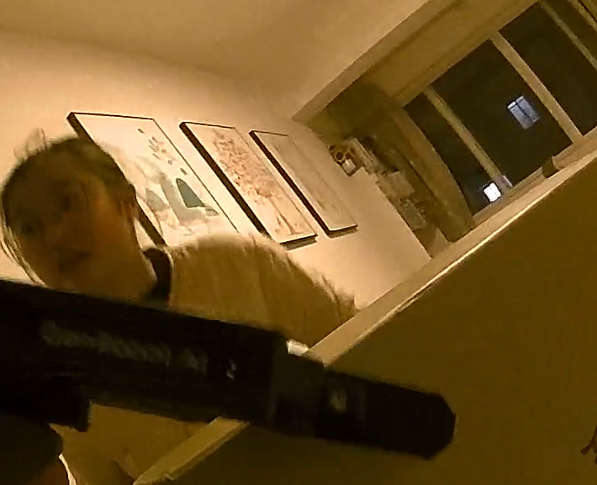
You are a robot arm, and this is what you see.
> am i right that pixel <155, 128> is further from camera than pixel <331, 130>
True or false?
False.
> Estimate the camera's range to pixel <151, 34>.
Close to 2.86 m.
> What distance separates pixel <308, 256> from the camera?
Approximately 2.84 m.
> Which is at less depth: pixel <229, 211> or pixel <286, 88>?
The nearer one is pixel <229, 211>.
